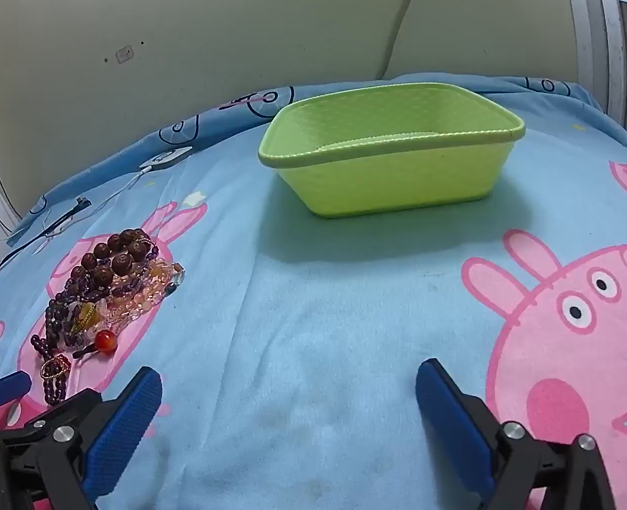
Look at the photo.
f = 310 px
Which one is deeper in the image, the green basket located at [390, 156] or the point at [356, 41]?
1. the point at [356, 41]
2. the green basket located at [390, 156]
1. the point at [356, 41]
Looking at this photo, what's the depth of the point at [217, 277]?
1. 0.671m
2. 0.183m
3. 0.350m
2. 0.183m
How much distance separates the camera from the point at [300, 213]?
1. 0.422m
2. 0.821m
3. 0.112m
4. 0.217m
4. 0.217m
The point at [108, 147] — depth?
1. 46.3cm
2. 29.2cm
1. 46.3cm
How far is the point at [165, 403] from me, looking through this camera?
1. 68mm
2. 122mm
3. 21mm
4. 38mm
2. 122mm
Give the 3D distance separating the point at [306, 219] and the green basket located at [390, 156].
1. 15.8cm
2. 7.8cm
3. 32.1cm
2. 7.8cm
